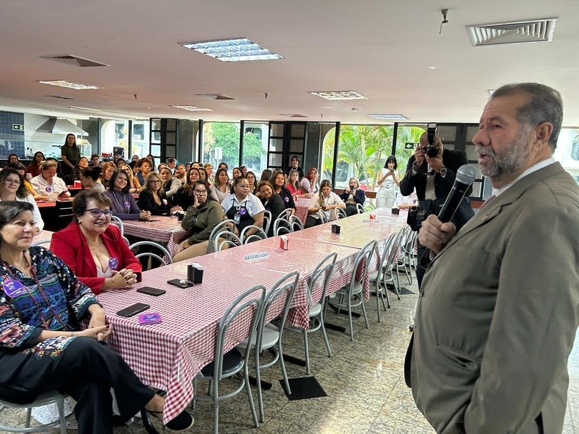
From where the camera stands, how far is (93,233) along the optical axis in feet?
8.52

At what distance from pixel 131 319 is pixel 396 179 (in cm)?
700

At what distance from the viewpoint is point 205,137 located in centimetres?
1659

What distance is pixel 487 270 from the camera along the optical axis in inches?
41.4

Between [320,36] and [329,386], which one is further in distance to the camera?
[320,36]

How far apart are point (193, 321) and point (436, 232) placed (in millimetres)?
1260

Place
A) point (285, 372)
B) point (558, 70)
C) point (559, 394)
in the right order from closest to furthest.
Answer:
point (559, 394)
point (285, 372)
point (558, 70)

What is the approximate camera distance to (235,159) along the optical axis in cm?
1577

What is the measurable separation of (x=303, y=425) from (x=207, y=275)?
1.14 m

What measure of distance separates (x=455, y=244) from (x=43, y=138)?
19.1 meters

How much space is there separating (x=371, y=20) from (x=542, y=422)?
2.94 m

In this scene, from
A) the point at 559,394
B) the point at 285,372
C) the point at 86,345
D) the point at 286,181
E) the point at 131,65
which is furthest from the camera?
the point at 286,181

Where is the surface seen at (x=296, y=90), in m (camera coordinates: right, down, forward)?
(0.11, -2.16, 6.90)

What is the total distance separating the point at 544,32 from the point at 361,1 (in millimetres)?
1561

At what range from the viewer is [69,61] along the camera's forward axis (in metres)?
5.49

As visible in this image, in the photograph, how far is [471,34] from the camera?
3314 mm

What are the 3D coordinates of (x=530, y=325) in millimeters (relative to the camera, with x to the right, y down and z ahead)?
(559, 251, 940)

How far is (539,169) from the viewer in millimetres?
1109

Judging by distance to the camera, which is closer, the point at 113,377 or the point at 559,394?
the point at 559,394

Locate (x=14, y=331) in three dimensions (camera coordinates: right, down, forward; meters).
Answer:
(-1.23, 0.51, 1.81)

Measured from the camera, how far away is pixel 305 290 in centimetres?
289

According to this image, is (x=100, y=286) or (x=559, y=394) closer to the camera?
(x=559, y=394)

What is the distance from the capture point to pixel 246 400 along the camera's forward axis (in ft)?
8.67
